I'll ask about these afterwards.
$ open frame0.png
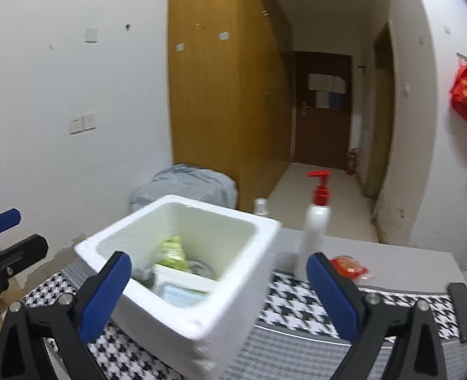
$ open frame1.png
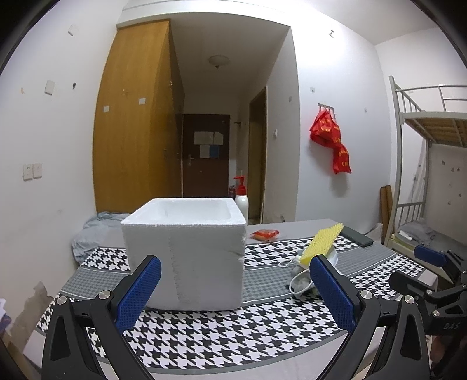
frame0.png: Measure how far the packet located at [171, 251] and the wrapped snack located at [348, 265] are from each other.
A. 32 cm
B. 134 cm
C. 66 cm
A
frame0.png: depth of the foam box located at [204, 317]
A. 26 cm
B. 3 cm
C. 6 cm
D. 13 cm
D
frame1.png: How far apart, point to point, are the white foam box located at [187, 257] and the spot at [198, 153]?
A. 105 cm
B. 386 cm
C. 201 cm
B
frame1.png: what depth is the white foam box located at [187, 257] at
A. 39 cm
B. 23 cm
B
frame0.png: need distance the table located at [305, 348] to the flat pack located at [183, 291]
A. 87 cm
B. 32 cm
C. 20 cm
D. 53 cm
C
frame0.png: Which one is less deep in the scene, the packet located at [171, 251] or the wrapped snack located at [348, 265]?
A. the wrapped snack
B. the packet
B
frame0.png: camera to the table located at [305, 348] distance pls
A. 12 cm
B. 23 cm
B
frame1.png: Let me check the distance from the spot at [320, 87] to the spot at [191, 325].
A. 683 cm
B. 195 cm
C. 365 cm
B
